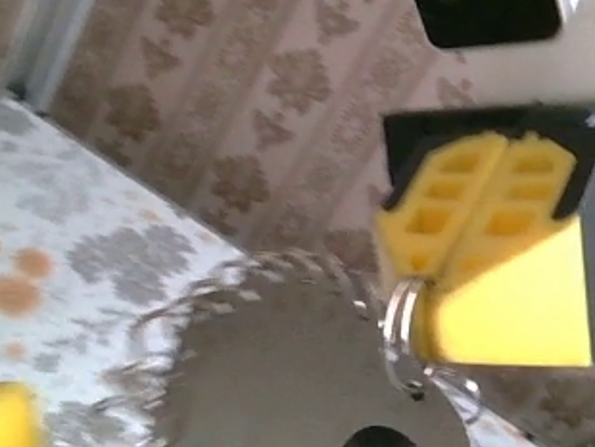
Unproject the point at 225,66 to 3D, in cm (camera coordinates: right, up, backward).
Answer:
(-7.3, 16.2, -76.2)

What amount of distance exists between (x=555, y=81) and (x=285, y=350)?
120 mm

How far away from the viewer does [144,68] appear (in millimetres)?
791

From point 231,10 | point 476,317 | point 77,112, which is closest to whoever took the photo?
point 476,317

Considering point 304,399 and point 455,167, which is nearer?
point 304,399

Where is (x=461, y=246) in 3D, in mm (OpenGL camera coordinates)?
(37, -5, -166)

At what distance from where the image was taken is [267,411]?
159 millimetres

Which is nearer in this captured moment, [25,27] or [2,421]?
[2,421]

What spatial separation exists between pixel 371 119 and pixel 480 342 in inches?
23.56

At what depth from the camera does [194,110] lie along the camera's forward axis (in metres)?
0.794

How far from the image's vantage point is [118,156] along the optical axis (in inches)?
33.31

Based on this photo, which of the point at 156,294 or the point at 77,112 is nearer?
the point at 156,294

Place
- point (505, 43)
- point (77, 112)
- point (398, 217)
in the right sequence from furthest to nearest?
point (77, 112) > point (505, 43) > point (398, 217)

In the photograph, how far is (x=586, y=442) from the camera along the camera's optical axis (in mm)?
810

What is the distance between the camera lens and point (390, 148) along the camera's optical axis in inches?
9.31

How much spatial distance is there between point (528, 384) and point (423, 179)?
2.208 ft

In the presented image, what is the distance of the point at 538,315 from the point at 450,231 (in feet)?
0.088

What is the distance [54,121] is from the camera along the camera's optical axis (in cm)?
79.8

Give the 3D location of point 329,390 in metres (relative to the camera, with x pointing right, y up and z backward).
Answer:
(0.007, -0.033, -0.155)

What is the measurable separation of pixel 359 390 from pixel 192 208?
70.4 cm

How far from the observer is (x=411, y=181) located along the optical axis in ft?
0.637

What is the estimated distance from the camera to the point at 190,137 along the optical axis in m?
0.808

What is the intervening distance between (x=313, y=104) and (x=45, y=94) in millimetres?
307
